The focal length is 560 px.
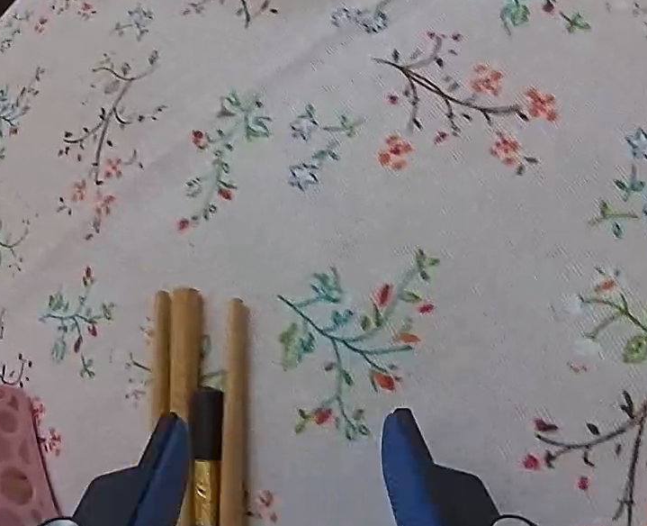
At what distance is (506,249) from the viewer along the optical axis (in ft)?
0.45

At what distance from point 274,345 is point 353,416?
0.03 meters

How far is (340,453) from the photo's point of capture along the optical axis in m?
0.14

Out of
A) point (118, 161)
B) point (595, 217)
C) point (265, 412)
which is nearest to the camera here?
point (595, 217)

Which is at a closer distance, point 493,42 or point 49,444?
point 493,42

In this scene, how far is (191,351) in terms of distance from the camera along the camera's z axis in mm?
163

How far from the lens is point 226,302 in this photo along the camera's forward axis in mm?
167

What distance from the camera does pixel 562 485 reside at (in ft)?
0.38

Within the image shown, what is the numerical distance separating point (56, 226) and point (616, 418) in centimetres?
21.0

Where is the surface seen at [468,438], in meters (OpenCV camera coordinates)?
(0.036, 0.042, 0.128)

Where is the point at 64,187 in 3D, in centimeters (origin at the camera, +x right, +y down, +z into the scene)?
(-10.8, -3.3, 21.4)

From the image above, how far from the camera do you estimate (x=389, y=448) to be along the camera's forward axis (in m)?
0.12

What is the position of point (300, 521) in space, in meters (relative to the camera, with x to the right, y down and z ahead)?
(-0.006, 0.069, 0.138)

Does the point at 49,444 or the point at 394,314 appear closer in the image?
the point at 394,314

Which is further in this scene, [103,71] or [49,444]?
[103,71]

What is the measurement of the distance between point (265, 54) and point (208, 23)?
38 mm

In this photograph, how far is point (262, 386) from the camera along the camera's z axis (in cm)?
15.4

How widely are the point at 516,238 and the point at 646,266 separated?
0.04m

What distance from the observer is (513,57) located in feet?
0.50

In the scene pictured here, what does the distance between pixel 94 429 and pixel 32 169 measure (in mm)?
124

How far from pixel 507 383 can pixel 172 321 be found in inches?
3.93

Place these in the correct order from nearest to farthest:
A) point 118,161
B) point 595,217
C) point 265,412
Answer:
1. point 595,217
2. point 265,412
3. point 118,161

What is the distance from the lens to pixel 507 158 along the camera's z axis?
144mm
